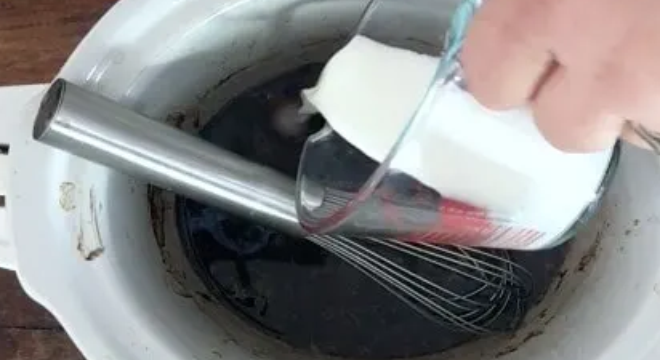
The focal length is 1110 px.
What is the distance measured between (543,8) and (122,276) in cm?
23

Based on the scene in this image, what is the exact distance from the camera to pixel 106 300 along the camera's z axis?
440 millimetres

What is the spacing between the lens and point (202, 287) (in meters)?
0.54

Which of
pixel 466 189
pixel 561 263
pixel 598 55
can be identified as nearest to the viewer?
pixel 598 55

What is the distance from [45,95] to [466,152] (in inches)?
6.3

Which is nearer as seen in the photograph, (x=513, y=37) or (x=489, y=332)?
(x=513, y=37)

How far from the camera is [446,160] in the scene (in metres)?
0.41

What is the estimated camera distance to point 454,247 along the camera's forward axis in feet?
1.75

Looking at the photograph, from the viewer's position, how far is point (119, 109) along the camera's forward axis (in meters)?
0.43

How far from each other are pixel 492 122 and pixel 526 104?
0.12 ft

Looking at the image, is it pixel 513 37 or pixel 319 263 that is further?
pixel 319 263

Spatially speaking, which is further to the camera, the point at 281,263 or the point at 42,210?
the point at 281,263

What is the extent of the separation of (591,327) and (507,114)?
12 cm

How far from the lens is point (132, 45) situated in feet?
1.47

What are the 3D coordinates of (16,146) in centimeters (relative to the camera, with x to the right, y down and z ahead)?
(-12, -1, 44)

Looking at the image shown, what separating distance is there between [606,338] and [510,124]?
106 mm

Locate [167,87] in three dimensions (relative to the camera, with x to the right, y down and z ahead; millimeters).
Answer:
(-72, -41, 499)

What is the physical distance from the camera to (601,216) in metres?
0.50

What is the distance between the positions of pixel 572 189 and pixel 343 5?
5.5 inches

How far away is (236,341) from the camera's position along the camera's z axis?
50cm

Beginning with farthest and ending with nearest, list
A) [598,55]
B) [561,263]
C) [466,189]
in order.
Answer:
[561,263] → [466,189] → [598,55]

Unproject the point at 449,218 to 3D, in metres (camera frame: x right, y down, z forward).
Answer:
(0.05, 0.02, 0.44)

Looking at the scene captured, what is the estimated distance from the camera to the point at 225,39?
499mm
